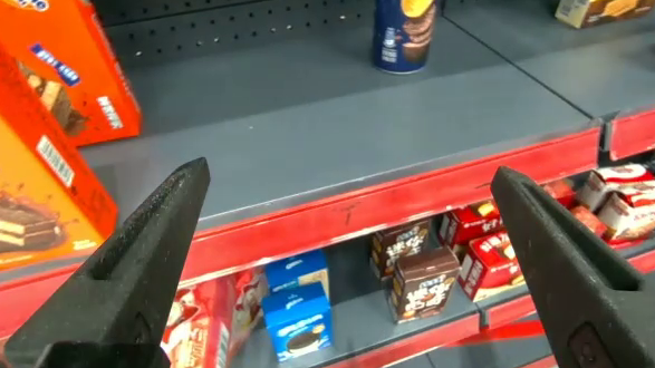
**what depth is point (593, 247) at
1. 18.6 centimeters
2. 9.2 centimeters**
2

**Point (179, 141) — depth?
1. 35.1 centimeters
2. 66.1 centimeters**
1

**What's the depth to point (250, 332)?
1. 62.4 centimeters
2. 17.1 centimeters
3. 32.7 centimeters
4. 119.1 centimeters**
1

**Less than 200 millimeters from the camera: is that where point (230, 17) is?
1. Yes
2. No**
2

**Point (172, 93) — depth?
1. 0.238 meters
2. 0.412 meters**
2

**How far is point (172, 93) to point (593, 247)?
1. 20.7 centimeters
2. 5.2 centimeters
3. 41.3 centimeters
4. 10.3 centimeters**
3

